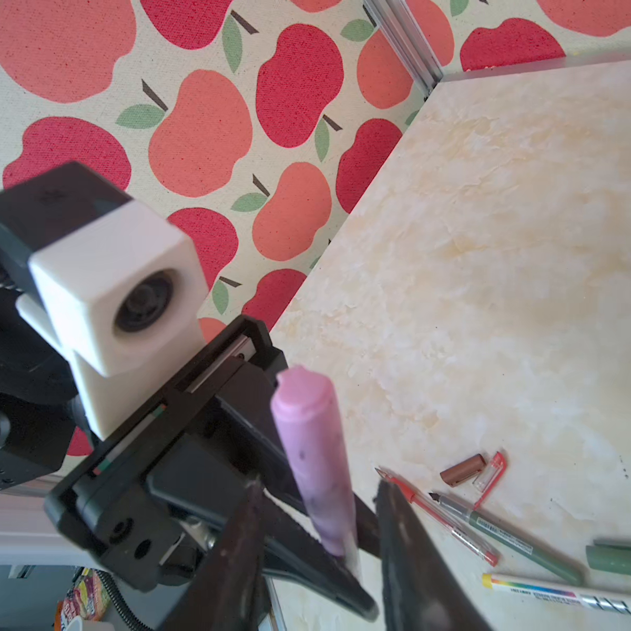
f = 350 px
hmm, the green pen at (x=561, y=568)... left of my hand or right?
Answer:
Pretty sure it's right.
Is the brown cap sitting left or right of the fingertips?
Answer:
Right.
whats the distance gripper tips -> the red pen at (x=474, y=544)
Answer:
The fingertips are 0.279 m from the red pen at (x=474, y=544).
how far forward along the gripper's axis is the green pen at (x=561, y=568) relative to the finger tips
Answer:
0.081 m forward.
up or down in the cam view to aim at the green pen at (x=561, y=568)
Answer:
In the picture, down.
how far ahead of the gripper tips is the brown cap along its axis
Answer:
The brown cap is 0.161 m ahead.
